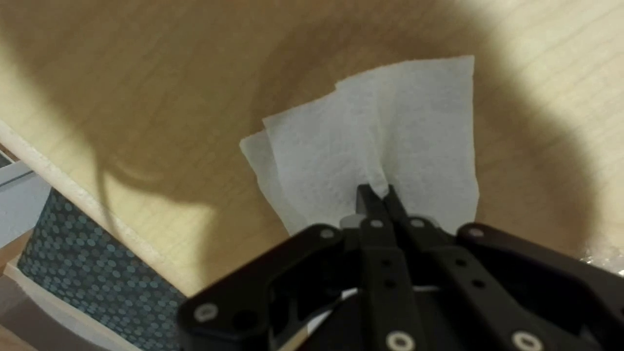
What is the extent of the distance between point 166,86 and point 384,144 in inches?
4.45

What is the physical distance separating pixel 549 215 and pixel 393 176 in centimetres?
8.7

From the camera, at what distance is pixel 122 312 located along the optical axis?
0.668 meters

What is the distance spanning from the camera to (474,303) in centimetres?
8.0

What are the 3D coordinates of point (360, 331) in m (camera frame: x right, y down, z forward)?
(0.010, 0.035, 0.082)

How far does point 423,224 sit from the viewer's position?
5.01 inches

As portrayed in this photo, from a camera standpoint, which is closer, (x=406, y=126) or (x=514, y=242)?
(x=514, y=242)

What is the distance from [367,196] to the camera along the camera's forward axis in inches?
6.06

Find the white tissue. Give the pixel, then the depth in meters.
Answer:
[317,156], 0.178 meters

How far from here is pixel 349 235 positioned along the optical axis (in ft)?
0.424

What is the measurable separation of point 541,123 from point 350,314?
0.463 ft

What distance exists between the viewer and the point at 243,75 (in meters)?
0.176

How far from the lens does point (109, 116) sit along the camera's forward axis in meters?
0.190

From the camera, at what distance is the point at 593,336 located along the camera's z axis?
3.51 inches

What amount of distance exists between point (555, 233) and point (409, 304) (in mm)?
153

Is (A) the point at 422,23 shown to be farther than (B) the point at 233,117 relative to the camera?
No

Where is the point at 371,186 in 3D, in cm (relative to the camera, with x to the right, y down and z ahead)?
(2.6, 0.5, 16.4)

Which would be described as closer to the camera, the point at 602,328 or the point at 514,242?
the point at 602,328
